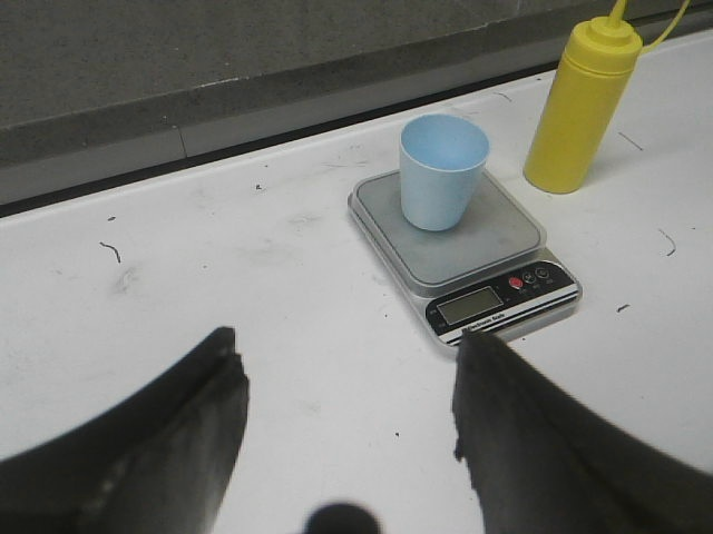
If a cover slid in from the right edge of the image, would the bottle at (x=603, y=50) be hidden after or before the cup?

before

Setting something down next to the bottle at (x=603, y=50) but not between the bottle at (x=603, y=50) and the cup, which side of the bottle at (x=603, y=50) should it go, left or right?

right

